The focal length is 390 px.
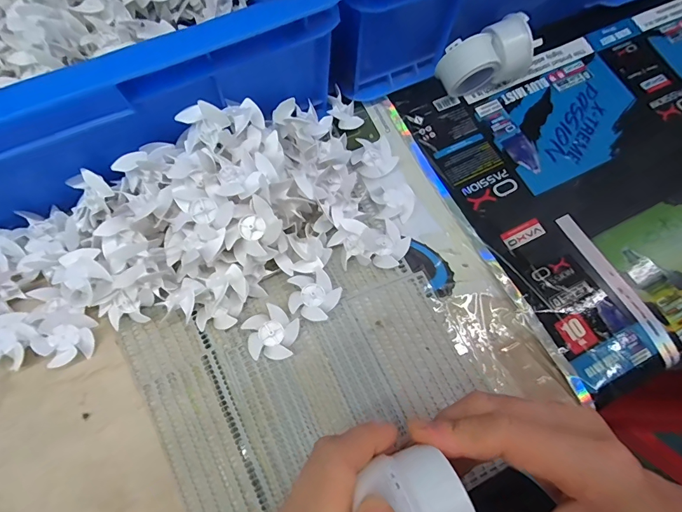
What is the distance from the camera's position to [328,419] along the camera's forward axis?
0.271 metres

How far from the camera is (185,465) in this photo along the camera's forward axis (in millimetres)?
257

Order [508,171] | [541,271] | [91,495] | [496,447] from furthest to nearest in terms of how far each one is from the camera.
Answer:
1. [508,171]
2. [541,271]
3. [91,495]
4. [496,447]

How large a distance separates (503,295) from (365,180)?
0.148 meters

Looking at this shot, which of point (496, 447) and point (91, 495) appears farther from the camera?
point (91, 495)

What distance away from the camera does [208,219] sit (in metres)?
0.258

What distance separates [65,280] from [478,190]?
0.330 m

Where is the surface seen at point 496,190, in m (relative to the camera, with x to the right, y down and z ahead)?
(0.137, -0.057, 0.342)

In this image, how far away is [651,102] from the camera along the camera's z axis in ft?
1.257

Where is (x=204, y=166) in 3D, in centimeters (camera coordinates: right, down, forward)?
(-9.2, -6.0, 25.9)

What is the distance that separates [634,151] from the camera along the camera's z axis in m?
0.361

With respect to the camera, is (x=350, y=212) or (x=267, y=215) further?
(x=350, y=212)

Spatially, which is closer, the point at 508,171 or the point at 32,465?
the point at 32,465

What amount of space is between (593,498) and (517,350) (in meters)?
0.147

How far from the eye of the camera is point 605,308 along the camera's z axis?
0.995ft

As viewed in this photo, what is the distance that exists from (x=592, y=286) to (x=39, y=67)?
0.480 metres

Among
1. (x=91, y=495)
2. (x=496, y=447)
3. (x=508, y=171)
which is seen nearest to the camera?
(x=496, y=447)

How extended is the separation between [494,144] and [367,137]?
0.118m

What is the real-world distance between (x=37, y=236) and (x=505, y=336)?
363mm

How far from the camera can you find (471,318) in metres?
0.302

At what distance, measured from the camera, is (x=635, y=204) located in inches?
13.47

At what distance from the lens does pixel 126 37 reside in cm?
32.4

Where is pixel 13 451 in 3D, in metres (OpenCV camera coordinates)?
(-0.222, 0.132, 0.256)
